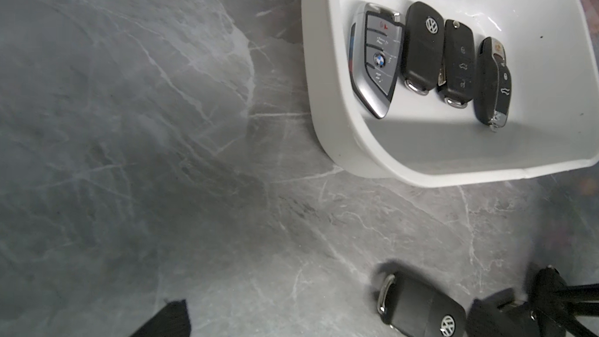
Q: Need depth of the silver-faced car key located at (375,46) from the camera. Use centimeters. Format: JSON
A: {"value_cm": 19.8}
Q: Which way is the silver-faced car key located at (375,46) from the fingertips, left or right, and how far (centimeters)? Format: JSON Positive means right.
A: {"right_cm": 2.8}
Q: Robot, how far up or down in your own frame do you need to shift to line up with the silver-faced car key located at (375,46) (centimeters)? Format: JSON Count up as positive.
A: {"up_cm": 5.8}
